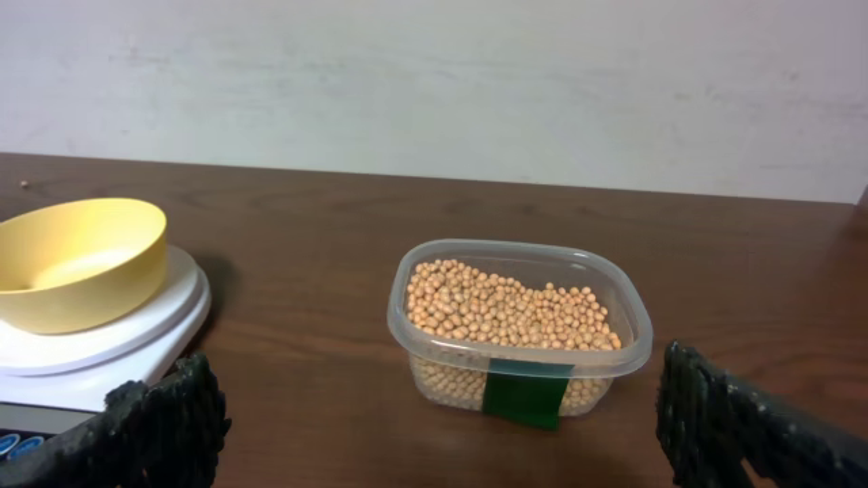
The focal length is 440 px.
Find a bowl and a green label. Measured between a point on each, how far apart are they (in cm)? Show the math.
Bowl: pixel (75, 258), depth: about 33.7 cm
Green label: pixel (526, 397), depth: about 26.4 cm
Difference across the image: about 34.3 cm
Depth difference = 33.7 - 26.4 = 7.3 cm
Straight-line distance = sqrt(difference across the image^2 + depth difference^2) = sqrt(34.3^2 + 7.3^2) = 35.1 cm
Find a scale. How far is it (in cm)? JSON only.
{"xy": [129, 332], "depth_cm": 28.9}
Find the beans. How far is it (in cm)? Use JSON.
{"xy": [505, 304], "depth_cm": 30.5}
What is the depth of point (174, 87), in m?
0.574
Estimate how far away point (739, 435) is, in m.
0.067
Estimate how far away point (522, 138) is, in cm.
58.5
